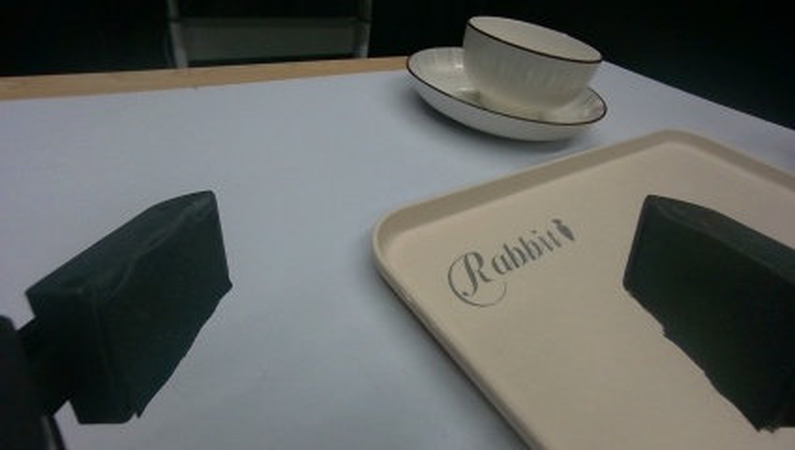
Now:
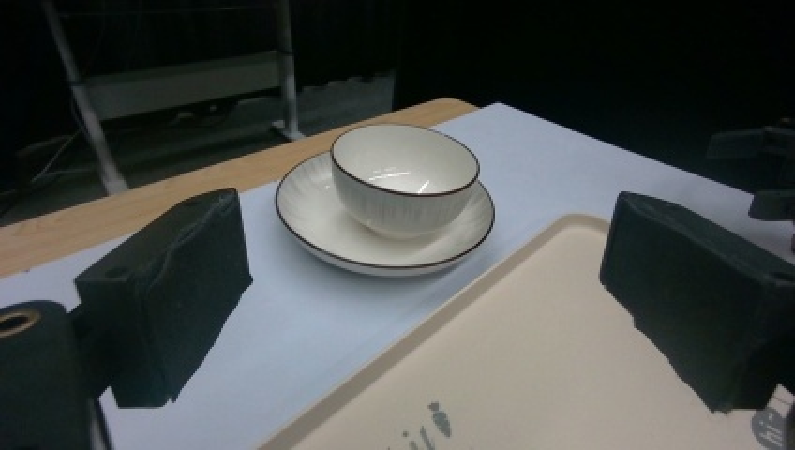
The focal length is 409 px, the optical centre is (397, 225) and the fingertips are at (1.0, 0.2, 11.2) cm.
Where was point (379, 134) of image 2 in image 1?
[507, 23]
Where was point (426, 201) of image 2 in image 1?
[557, 65]
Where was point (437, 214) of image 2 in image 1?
[564, 82]
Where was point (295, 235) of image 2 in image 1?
[426, 85]
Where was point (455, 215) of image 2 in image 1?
[574, 94]
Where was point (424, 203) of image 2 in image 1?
[555, 66]
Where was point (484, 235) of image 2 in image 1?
[598, 117]
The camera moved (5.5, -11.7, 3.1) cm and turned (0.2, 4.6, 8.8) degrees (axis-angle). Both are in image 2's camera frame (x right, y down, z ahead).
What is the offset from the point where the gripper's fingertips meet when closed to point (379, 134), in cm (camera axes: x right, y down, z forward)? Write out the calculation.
In image 1: (507, 23)
Lens distortion: small
Without the rotation = (507, 23) rotated by (-0.2, -4.6, -8.8) degrees = (441, 16)
Disparity in y = 16 - 134 = -118 px
Pixels from centre = 16 - 225 = -209 px
Depth = (focal length * move down - pixels from centre * move ahead) / disparity = (409 * (-11.7) - (-209) * 3.1) / (-118) = (-4785.3 - (-647.9)) / (-118) = -4137.4 / (-118) = 35.1 cm
Right of the camera = (x - centre x) * depth / focal length = (379 - 397) * 35.1 / 409 = -1.5 cm
Down from the camera = (y - centre y) * depth / focal length = (134 - 225) * 35.1 / 409 = -7.8 cm
Offset = (right, down, depth) - fingertips = (-1.5, -7.8, 35.1) - (1.0, 0.2, 11.2) = (-2.5, -8.0, 23.9) cm
Between the fingers? no
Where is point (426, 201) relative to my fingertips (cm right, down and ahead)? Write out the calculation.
In image 1: (557, 65)
Lens distortion: small
Without the rotation = (557, 65) rotated by (-0.2, -4.6, -8.8) degrees = (495, 51)
Disparity in y = 51 - 201 = -150 px
Pixels from centre = 51 - 225 = -174 px
Depth = (focal length * move down - pixels from centre * move ahead) / disparity = (409 * (-11.7) - (-174) * 3.1) / (-150) = (-4785.3 - (-539.4)) / (-150) = -4245.9 / (-150) = 28.3 cm
Right of the camera = (x - centre x) * depth / focal length = (426 - 397) * 28.3 / 409 = 2.0 cm
Down from the camera = (y - centre y) * depth / focal length = (201 - 225) * 28.3 / 409 = -1.7 cm
Offset = (right, down, depth) - fingertips = (2.0, -1.7, 28.3) - (1.0, 0.2, 11.2) = (1.0, -1.9, 17.1) cm
Between the fingers? no
